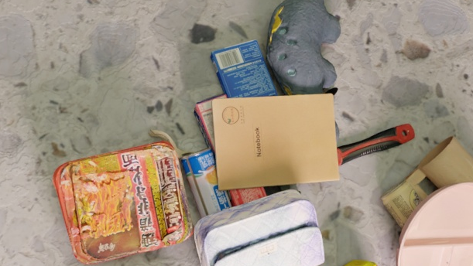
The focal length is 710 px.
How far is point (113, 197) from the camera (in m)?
1.06
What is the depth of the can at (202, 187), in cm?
114.8
